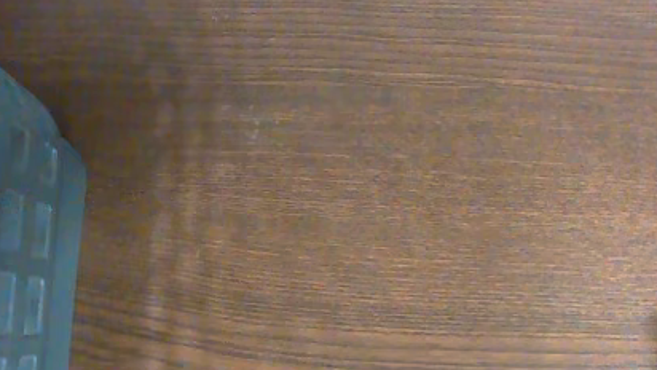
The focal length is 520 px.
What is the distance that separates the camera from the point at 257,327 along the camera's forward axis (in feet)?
0.94

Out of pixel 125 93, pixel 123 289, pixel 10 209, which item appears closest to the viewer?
pixel 10 209

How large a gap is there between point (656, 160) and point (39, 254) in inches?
13.15

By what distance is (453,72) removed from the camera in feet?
1.02

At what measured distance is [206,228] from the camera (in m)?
0.31

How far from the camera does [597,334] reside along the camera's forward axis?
256 mm

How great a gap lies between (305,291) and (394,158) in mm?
91

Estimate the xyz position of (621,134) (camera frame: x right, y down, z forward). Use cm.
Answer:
(16.8, -2.9, 28.4)

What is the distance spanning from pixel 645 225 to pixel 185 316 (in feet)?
0.85

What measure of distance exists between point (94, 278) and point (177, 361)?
71mm

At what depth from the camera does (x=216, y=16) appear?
0.35 m

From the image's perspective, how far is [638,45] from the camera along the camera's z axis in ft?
0.98

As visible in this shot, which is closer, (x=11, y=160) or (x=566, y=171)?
(x=11, y=160)

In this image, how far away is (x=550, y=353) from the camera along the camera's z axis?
257 mm

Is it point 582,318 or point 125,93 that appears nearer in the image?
point 582,318

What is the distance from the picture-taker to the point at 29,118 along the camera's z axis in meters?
0.27

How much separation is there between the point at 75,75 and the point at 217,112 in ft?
0.33

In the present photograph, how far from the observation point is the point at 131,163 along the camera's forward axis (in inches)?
12.91

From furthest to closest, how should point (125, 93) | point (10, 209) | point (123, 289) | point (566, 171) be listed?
1. point (125, 93)
2. point (123, 289)
3. point (566, 171)
4. point (10, 209)

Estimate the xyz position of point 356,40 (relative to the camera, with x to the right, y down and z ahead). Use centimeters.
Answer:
(1.8, -8.9, 32.8)

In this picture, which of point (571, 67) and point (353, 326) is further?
point (571, 67)

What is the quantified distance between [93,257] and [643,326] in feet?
1.02

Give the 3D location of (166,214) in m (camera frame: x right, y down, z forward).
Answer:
(-0.094, 0.018, 0.314)
